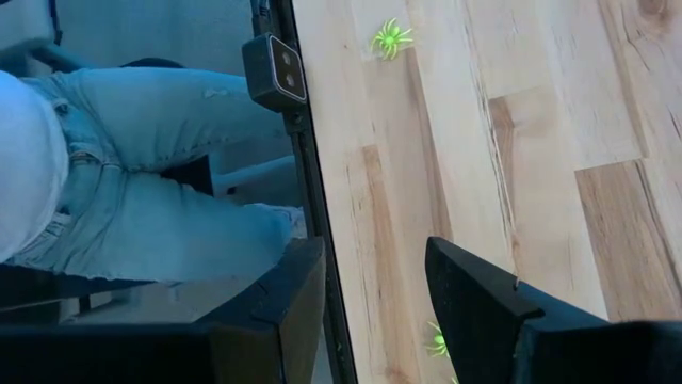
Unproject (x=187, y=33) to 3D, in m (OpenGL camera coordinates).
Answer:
(-0.620, 0.609, -1.327)

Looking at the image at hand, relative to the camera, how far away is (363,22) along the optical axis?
0.940 ft

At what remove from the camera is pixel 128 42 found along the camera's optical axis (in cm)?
142.3

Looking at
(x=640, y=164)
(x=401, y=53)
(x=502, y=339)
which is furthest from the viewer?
(x=401, y=53)

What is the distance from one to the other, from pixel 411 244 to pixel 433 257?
174mm

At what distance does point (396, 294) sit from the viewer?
272mm

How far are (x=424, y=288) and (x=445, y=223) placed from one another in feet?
0.173

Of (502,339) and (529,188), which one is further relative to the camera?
(529,188)

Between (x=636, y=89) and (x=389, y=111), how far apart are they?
0.544 ft

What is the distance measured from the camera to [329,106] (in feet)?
0.964

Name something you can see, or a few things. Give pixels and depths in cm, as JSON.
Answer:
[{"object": "table", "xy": [372, 288], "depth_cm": 27.8}]

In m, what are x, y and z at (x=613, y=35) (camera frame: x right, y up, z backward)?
(0.180, 0.105, -0.232)

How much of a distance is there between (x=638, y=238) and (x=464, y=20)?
7.63 inches

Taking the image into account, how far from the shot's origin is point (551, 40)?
0.798ft

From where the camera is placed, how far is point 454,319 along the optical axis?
3.32 inches

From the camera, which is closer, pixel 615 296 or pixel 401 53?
pixel 615 296

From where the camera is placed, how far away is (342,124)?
29.0 cm

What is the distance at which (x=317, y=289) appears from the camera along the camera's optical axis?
88 millimetres
